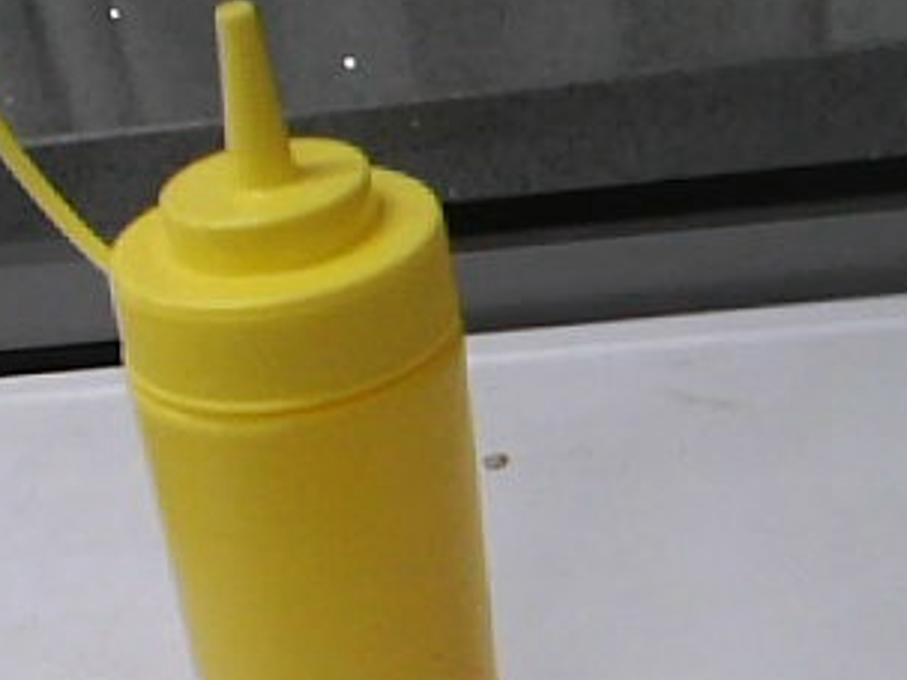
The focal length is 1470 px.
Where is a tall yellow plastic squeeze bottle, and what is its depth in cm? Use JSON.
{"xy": [288, 286], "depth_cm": 24.8}
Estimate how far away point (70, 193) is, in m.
0.562
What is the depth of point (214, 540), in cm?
27.8
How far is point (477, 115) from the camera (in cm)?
53.1
